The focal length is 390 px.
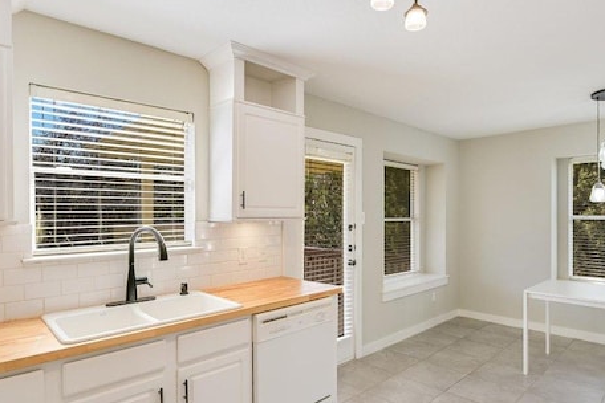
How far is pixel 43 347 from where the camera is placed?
157cm

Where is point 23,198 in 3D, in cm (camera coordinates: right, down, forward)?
(-144, -1, 206)

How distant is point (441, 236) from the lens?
517cm

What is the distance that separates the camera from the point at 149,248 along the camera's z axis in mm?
2466

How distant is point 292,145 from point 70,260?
5.18 feet

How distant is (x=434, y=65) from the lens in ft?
9.11

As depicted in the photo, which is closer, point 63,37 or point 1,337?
point 1,337

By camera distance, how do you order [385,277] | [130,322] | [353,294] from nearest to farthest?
[130,322] < [353,294] < [385,277]

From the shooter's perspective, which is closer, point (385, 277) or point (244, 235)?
point (244, 235)

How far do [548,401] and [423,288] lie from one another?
1.89m

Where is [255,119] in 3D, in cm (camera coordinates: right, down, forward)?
(-32, -55, 269)

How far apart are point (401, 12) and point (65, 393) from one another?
7.77 ft

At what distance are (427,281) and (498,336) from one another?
0.99 metres

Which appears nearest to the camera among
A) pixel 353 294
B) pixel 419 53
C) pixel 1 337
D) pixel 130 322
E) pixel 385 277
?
pixel 1 337

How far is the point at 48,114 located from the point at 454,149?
15.4 feet

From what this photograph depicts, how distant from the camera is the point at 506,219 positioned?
16.2 ft

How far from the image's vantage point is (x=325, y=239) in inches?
146

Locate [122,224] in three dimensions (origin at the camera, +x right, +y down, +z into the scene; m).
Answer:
(-1.10, 0.15, 2.43)

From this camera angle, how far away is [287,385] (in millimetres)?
2349

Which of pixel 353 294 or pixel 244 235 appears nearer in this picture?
pixel 244 235

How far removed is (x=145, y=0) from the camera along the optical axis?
2.01 metres

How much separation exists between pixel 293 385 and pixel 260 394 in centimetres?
26

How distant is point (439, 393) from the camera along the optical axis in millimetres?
3075
